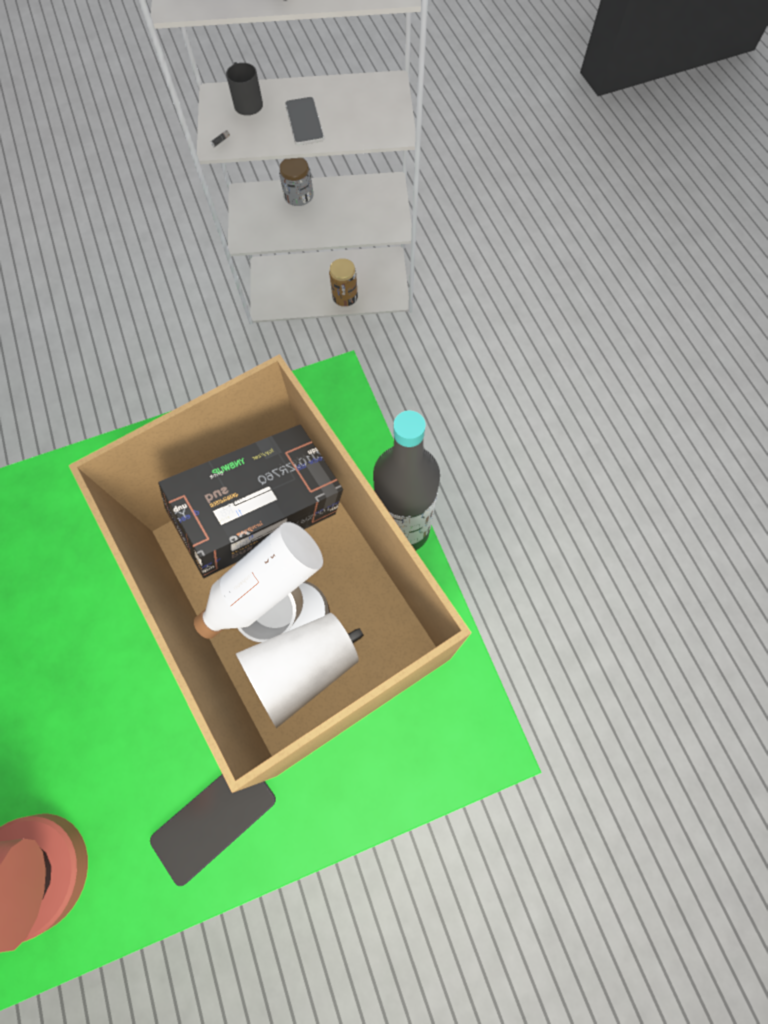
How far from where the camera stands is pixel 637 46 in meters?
2.17

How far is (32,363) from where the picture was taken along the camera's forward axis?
190.5cm

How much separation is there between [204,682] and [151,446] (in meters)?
0.27

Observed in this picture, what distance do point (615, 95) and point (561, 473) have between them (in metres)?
1.64

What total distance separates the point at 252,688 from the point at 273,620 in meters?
0.10

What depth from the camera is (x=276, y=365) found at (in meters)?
0.69

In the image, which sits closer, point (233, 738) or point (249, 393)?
point (233, 738)

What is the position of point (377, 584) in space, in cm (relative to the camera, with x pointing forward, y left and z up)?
(81.5, 0.9, -9.9)

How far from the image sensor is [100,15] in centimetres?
250.7

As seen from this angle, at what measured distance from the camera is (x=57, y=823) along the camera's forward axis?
69.4cm

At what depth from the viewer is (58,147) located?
2.24 meters

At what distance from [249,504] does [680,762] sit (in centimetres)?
135.7

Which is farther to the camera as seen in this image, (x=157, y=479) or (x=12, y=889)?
(x=157, y=479)

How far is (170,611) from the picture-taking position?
0.67 meters

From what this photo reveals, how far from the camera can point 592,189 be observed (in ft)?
7.01

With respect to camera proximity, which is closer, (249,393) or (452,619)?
(452,619)

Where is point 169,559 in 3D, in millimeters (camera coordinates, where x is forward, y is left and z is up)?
(831, 298, -66)
